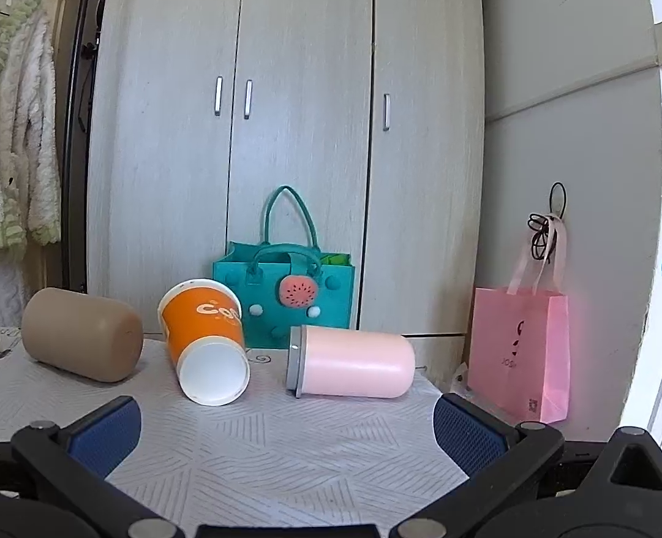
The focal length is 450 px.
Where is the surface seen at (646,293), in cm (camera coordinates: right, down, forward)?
(54.5, 3.1, 64.3)

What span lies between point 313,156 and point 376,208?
0.21 meters

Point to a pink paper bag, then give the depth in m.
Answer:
(519, 353), 0.913 m

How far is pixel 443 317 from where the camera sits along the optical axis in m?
1.27

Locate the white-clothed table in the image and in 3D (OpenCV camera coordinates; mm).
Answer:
(280, 457), at (-33, 127, 289)

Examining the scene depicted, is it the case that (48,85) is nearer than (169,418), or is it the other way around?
(169,418)

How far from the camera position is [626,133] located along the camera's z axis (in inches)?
27.41

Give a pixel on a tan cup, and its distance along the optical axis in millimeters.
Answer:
[83,334], 344 millimeters

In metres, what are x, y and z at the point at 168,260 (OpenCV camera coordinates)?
(-0.391, -0.023, 1.051)

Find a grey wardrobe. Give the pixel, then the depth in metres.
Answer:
(292, 114), 1.077 metres

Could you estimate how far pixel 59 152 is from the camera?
982 mm

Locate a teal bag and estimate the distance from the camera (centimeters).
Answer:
[280,285], 91.0 centimeters

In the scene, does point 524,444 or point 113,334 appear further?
point 113,334

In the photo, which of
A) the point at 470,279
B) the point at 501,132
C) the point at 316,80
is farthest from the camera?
the point at 470,279

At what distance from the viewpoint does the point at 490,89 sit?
4.017ft

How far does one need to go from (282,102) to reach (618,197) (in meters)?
0.79

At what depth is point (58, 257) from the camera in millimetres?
1139

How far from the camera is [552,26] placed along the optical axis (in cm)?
90.4

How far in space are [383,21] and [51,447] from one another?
1264mm

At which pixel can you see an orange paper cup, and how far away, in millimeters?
(206,340), 347 millimeters

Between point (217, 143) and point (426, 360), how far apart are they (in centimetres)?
81.8

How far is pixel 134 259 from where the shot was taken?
102.9 centimetres

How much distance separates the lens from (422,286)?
1.24m
